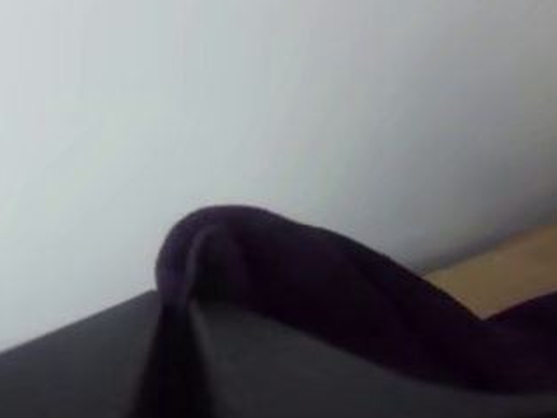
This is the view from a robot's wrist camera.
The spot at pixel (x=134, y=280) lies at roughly 60.1 cm from the camera.
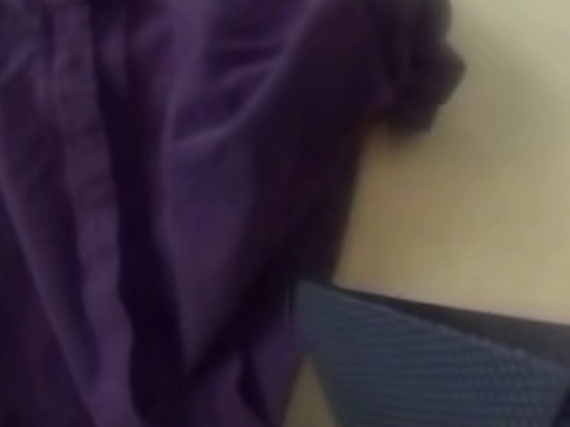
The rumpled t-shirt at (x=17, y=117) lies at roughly 15.9 cm from the camera.
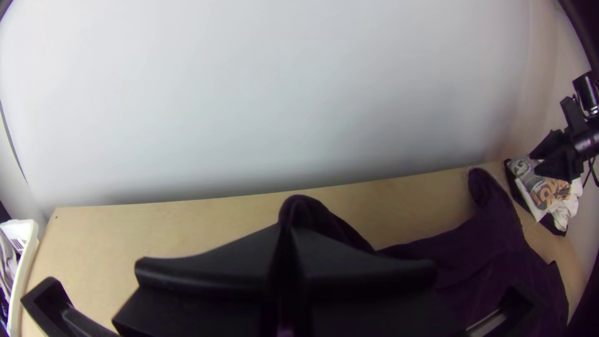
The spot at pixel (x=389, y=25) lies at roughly 27.7 cm from the camera.
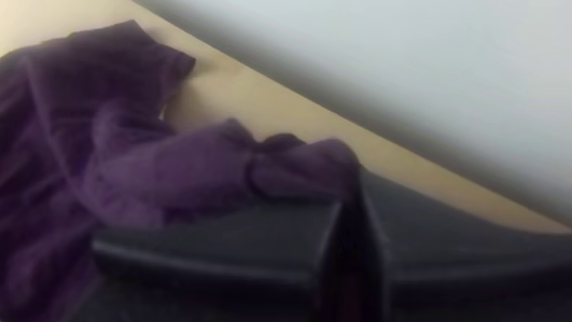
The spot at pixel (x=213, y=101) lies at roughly 34.6 cm from the camera.
